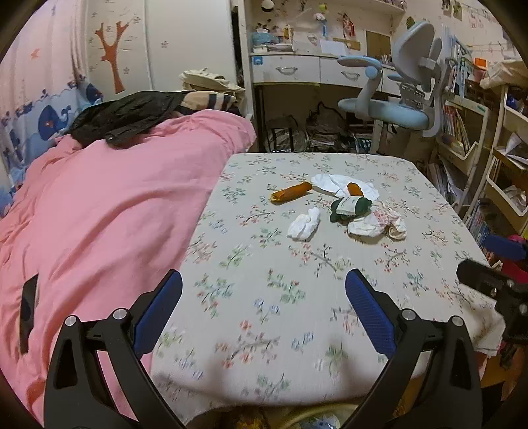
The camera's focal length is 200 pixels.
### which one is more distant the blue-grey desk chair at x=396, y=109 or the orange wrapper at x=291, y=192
blue-grey desk chair

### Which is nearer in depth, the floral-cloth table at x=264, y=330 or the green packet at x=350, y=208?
floral-cloth table

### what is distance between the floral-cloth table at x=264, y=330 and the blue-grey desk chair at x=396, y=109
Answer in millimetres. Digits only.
809

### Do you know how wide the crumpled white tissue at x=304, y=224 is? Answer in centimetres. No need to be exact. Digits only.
3

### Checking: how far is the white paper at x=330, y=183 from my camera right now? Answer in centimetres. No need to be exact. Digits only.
36

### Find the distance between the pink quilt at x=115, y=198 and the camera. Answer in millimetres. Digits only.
250

